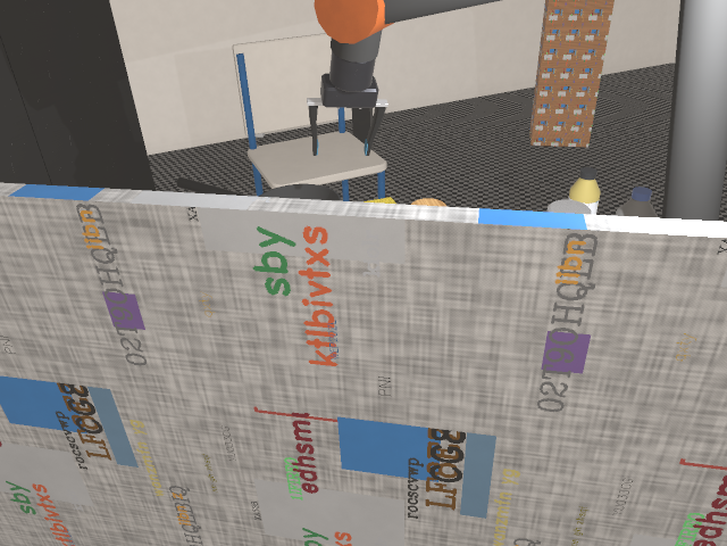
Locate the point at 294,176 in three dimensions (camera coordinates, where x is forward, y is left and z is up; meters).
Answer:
(2.091, 0.243, 0.339)

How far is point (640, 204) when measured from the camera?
0.996 meters

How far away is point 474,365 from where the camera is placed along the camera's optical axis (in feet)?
1.343

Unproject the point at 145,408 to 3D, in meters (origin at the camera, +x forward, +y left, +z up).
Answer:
(0.504, 0.185, -0.116)

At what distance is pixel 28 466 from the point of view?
0.589 metres

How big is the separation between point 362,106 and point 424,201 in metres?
0.276

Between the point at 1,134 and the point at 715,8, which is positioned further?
the point at 1,134

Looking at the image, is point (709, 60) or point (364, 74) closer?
point (709, 60)

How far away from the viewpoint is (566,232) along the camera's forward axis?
34.3 centimetres

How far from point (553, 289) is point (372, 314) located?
11.9 centimetres

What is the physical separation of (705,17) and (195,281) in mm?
634

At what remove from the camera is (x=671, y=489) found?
0.437 metres

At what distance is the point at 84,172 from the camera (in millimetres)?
1608

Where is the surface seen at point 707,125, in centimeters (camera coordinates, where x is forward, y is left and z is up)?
(72.1, -41.9, 17.9)

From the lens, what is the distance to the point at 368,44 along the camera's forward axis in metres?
0.809

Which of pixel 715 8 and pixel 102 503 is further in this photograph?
pixel 715 8

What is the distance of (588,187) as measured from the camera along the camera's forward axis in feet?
3.639

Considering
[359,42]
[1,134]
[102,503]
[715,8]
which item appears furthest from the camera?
[1,134]

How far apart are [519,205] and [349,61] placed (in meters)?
2.171

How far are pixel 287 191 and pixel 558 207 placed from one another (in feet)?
1.726

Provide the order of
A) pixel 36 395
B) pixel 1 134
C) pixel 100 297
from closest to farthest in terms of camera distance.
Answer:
pixel 100 297 → pixel 36 395 → pixel 1 134

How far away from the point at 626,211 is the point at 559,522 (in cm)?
67.6

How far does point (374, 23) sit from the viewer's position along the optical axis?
75.1cm
